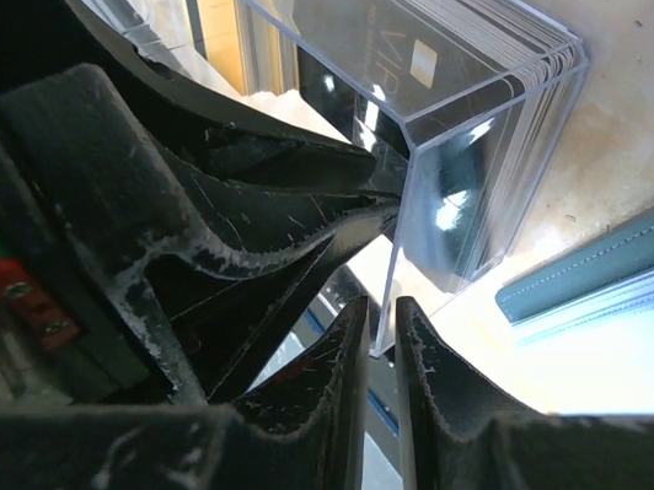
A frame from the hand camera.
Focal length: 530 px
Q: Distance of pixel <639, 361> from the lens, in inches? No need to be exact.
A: 6
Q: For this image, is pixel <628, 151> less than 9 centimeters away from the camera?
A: Nope.
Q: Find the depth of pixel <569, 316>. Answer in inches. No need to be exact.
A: 6
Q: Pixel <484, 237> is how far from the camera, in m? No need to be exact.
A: 0.16
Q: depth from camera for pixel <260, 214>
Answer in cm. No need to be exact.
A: 10
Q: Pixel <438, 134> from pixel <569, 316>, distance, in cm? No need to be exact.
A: 9
